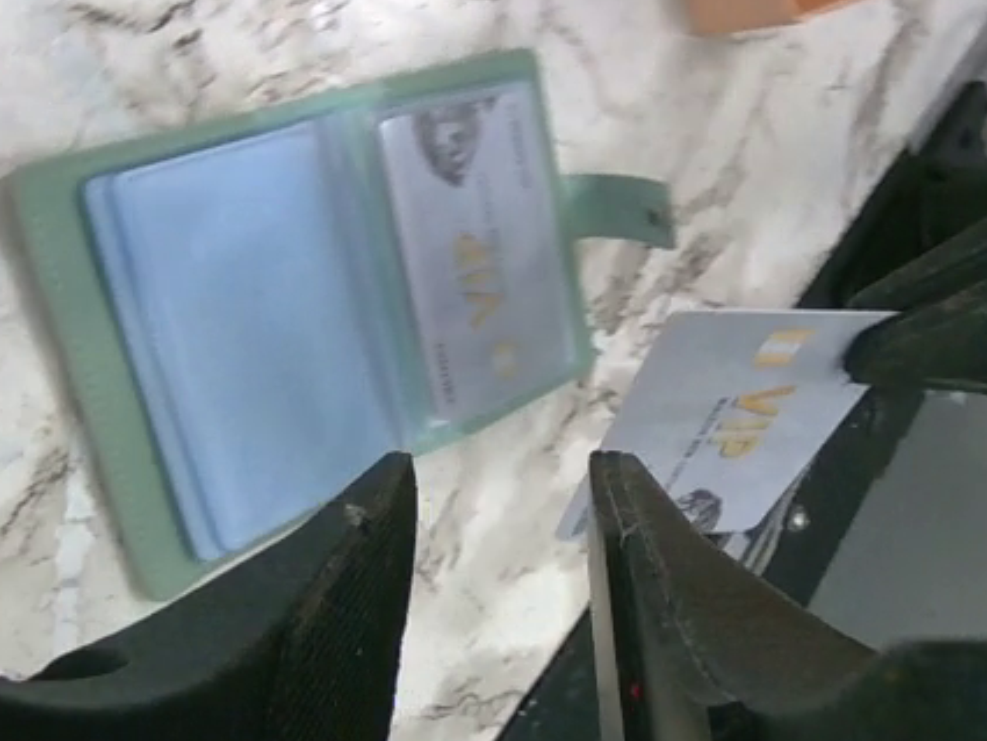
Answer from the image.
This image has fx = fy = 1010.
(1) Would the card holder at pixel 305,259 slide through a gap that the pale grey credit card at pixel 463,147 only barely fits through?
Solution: no
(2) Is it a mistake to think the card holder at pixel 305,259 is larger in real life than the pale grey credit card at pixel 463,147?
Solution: no
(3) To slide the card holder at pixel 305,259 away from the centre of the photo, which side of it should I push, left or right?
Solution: right
